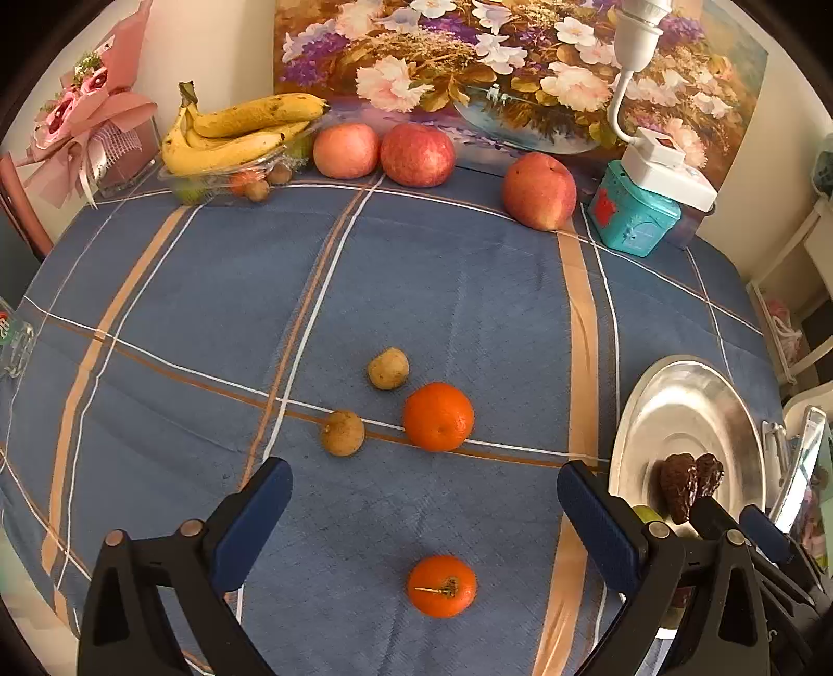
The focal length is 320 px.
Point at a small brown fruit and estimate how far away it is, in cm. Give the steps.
Location: (342, 435)
Endpoints: (342, 410), (342, 456)
Apparent span = 456 − 410 = 46 px
Actual span ≈ 2.6 cm
Depth = focal length × actual span ÷ apparent span = 320 × 2.6 ÷ 46 = 18.1 cm
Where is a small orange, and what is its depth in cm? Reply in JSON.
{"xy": [441, 583], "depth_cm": 13.0}
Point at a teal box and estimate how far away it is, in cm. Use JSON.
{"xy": [631, 219], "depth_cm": 24.5}
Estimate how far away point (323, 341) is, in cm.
20.9
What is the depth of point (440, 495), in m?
0.17
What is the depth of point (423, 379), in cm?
20.4
